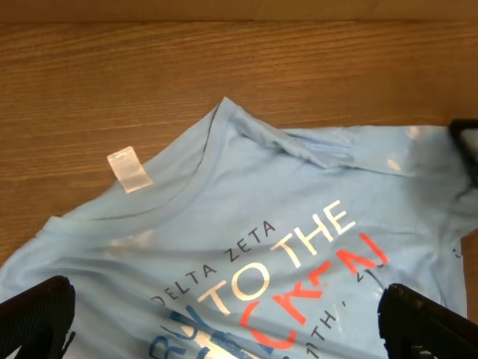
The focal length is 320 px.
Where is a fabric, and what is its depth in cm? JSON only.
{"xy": [235, 262], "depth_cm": 31.9}
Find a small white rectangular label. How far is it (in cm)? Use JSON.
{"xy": [126, 168], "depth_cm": 32.1}
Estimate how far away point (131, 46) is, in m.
0.349
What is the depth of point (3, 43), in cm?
32.5
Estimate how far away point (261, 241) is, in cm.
32.7
